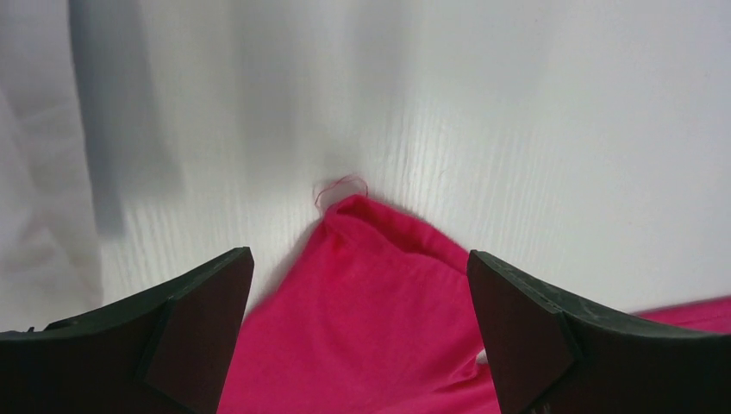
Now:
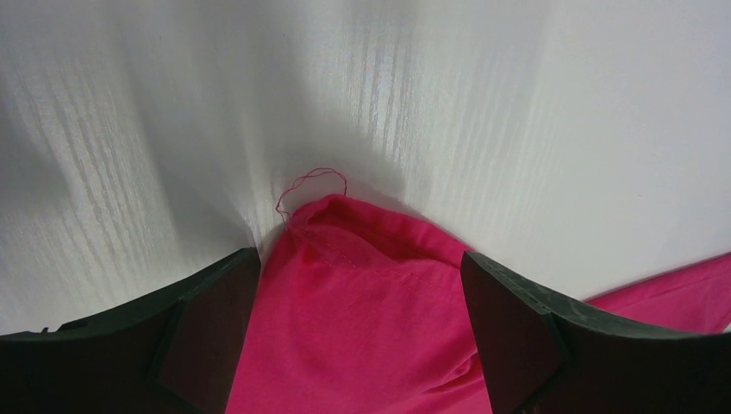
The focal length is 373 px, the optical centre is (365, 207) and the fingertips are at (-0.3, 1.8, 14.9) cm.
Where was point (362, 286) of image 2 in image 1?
[379, 277]
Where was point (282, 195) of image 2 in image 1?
[319, 194]
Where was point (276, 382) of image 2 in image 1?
[304, 359]
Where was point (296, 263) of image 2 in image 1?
[327, 249]
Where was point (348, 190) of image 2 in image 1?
[369, 194]
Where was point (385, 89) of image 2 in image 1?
[397, 123]
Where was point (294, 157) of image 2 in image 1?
[329, 167]
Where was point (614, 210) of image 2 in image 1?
[603, 232]
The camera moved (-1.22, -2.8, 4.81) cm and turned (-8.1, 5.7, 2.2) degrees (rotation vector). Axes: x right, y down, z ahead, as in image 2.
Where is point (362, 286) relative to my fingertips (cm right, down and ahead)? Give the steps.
Same point in image 1: (379, 277)
Lens distortion: small
Corrected for the turn = (379, 277) rotated by (8.1, -5.7, -2.2) degrees = (344, 224)
Disparity in y = 224 − 286 = -62 px
Pixels from centre = 224 − 207 = 17 px
Depth = (focal length × move down − pixels from centre × move ahead) / disparity = (373 × (-2.8) − 17 × 4.81) / (-62) = (-1044.4 − 81.77) / (-62) = -1126.17 / (-62) = 18.2 cm
Right of the camera = (x − centre x) × depth / focal length = (362 − 365) × 18.2 / 373 = -0.1 cm
Down from the camera = (y − centre y) × depth / focal length = (286 − 207) × 18.2 / 373 = 3.9 cm
From the fingertips = (right, down, depth) − fingertips = (-0.1, 3.9, 18.2) − (-0.3, 1.8, 14.9) = (0.2, 2.1, 3.3) cm
Between the fingers? no
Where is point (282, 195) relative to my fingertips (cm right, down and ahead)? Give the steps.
Same point in image 1: (319, 194)
Lens distortion: small
Corrected for the turn = (319, 194) rotated by (8.1, -5.7, -2.2) degrees = (278, 142)
Disparity in y = 142 − 195 = -53 px
Pixels from centre = 142 − 207 = -65 px
Depth = (focal length × move down − pixels from centre × move ahead) / disparity = (373 × (-2.8) − (-65) × 4.81) / (-53) = (-1044.4 − (-312.65)) / (-53) = -731.75 / (-53) = 13.8 cm
Right of the camera = (x − centre x) × depth / focal length = (282 − 365) × 13.8 / 373 = -3.1 cm
Down from the camera = (y − centre y) × depth / focal length = (195 − 207) × 13.8 / 373 = -0.4 cm
From the fingertips = (right, down, depth) − fingertips = (-3.1, -0.4, 13.8) − (-0.3, 1.8, 14.9) = (-2.8, -2.2, -1.1) cm
Between the fingers? no
